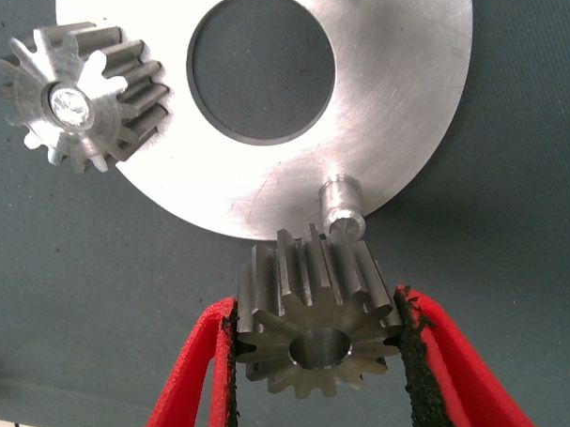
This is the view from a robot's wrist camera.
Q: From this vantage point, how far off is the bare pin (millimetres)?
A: The z-distance from the camera to the bare pin is 129 millimetres.
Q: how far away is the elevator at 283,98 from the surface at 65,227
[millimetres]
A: The camera can't see the elevator from here.
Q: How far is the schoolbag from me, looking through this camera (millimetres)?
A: I don't see any schoolbag in this image.
